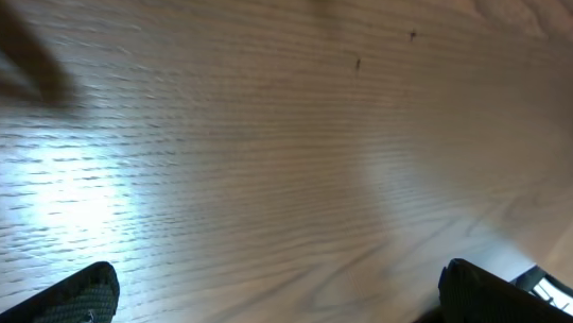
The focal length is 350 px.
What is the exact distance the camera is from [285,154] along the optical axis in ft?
0.578

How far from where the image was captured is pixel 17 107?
0.336 feet

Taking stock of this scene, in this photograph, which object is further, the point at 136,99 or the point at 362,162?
the point at 362,162

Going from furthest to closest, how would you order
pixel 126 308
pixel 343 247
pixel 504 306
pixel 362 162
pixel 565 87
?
pixel 565 87 > pixel 343 247 > pixel 362 162 > pixel 126 308 > pixel 504 306

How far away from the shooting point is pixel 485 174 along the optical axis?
0.343 meters

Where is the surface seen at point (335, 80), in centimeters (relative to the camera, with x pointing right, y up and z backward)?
(2.4, 4.0, -16.9)

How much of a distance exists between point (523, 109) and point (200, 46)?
12.25 inches

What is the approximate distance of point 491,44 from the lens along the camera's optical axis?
0.753ft

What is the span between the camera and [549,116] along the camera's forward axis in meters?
0.360

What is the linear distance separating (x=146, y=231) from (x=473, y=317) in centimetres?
12.8

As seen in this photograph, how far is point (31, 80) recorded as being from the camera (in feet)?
0.331

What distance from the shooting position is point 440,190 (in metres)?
0.303

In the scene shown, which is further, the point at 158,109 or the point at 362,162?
the point at 362,162

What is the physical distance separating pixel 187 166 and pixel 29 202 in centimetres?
5.7

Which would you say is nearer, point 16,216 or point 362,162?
point 16,216

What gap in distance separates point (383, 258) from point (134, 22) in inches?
10.83

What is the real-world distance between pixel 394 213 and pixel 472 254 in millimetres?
263

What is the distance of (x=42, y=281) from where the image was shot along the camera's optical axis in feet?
0.448

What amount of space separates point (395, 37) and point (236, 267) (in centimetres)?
15.3

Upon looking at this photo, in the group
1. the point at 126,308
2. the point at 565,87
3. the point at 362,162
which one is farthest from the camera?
the point at 565,87

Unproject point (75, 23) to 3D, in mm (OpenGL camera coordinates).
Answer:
(-63, 41, -100)

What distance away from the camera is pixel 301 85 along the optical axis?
159 millimetres

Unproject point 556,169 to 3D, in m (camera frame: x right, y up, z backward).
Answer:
(0.377, -0.011, -0.484)
